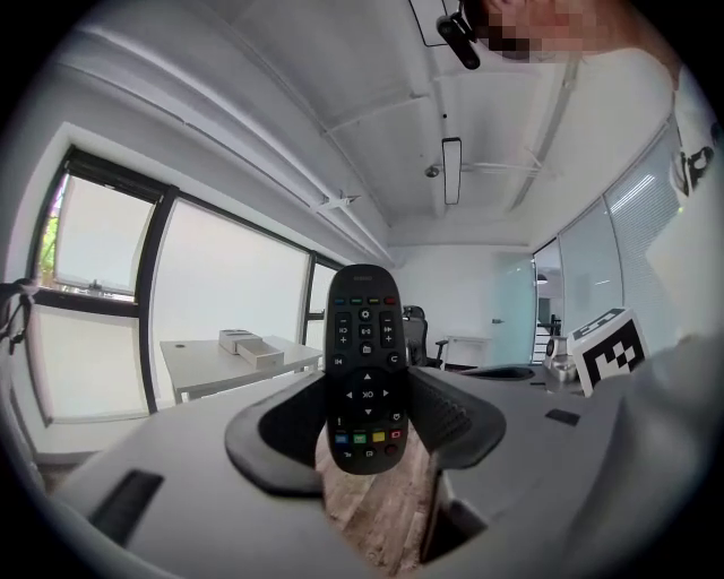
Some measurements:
Operator: What distance is the remote control seen at column 365, row 328 from the camera at, in centimetres? Round it. Leave out the unit.
Robot: 9
Operator: Guess how far pixel column 310, row 235 is from the lens. Use centimetres. Round it. Leave out the unit.
Robot: 178
Operator: Can you measure pixel column 380, row 158 to the remote control seen at column 365, row 328, in centimetres? Round it. Leave out the unit.
Robot: 290
Operator: Which is at a greater distance from the camera, pixel column 429, row 160 or pixel column 401, row 270?
Robot: pixel column 401, row 270
Operator: Checking: how far is pixel column 325, row 206 from my camera right now, in centimetres? Round it. Leave out the unit.
Robot: 144
Operator: Please report the distance between the lens and pixel column 505, row 286. Use centimetres. Round it. Leave out the unit.
Robot: 264
Operator: the depth at pixel column 515, row 235, in centimetres? Round it. Leave out the unit.
Robot: 267
Operator: Estimate the camera's range to pixel column 380, row 158. Use centimetres. Round it. Leave out the unit.
Robot: 219
